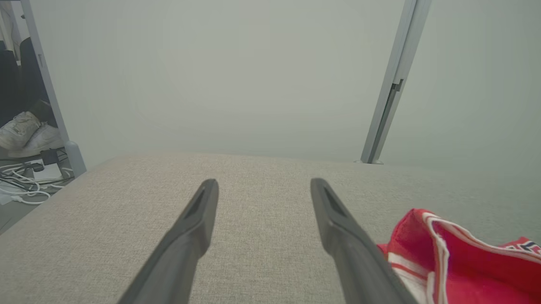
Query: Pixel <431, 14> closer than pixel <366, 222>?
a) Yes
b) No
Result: b
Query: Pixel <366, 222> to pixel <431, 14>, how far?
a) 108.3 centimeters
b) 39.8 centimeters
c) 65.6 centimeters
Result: c
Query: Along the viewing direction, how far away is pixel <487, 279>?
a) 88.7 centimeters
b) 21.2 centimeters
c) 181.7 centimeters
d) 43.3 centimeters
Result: b
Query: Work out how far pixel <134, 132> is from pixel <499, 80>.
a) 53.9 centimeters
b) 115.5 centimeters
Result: b
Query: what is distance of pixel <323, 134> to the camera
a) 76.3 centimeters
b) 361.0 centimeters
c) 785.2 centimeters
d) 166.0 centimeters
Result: a
